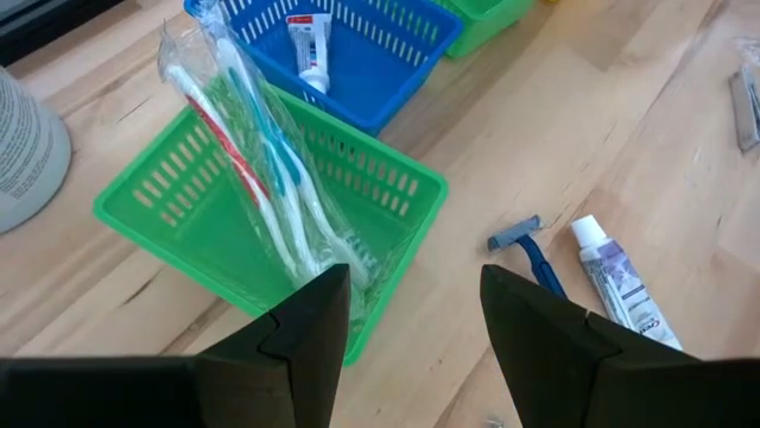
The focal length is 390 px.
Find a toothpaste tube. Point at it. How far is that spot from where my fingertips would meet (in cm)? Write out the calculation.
Where the fingertips would meet: at (418, 285), depth ≈ 11.0 cm
Toothpaste tube: at (632, 308), depth ≈ 24.3 cm
Forward = object depth − fingertip depth = 24.3 − 11.0 = 13.3 cm
Right of the fingertips ≈ 14.9 cm
Down from the fingertips ≈ 3.9 cm
Straight-line distance = √(forward² + right² + down²) = √(13.3² + 14.9² + 3.9²) = 20.3 cm
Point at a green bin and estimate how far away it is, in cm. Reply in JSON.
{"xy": [170, 203], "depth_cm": 22.7}
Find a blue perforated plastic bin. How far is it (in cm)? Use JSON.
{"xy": [394, 35], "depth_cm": 29.5}
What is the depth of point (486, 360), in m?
0.234
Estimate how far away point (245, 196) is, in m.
0.217
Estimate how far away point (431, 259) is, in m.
0.255
